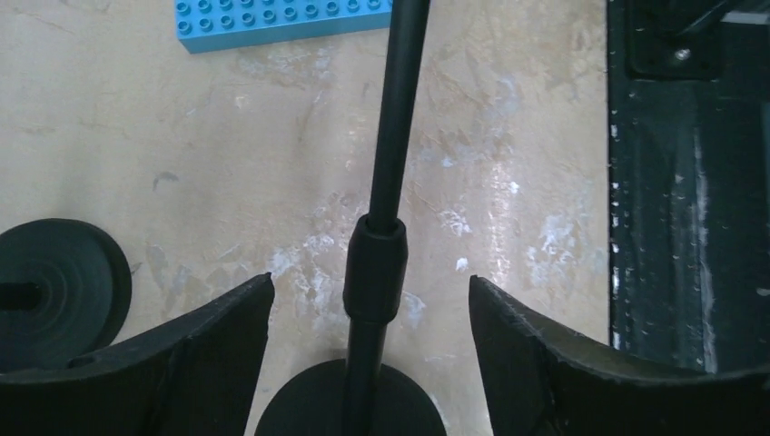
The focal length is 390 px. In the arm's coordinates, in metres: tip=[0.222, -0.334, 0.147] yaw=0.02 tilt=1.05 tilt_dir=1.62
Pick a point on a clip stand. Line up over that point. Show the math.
Clip stand: at (370, 390)
Where the gripper would land: (370, 285)
Error right in the image ≈ -0.002 m
Error up in the image ≈ -0.043 m
Image right, in the arm's axes = (cos(yaw), sin(yaw)) = (cos(0.02), sin(0.02)) = (1.000, 0.020)
Image up, in the arm's axes = (-sin(yaw), cos(yaw)) = (-0.020, 1.000)
Move = error right × image right + error up × image up = -0.002 × (1.000, 0.020) + (-0.043) × (-0.020, 1.000) = (-0.001, -0.043) m
New position = tip + move = (0.222, -0.334) + (-0.001, -0.043) = (0.221, -0.377) m
Length of the move = √((-0.001)² + (-0.043)²) = 0.043 m
Already lined up (within 0.02 m)? 0.043 ≥ 0.02, so no
